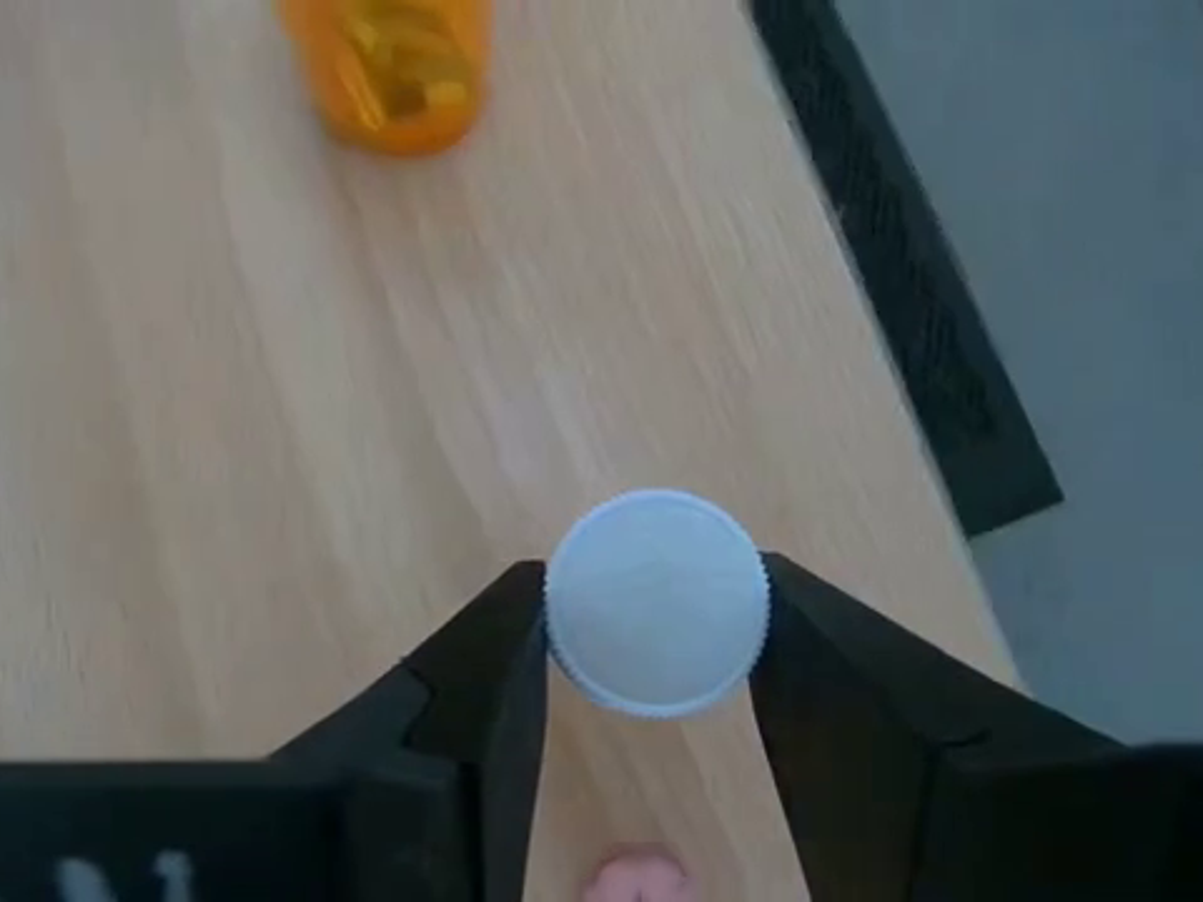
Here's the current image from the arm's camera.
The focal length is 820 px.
- What width must the gripper clear to close on the white round cap at 660,602? Use m. Answer in JSON.
- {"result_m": 0.026}
- How far into the scene is the white round cap at 660,602, counting from the camera? Use m. Answer in JSON.
- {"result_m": 0.094}
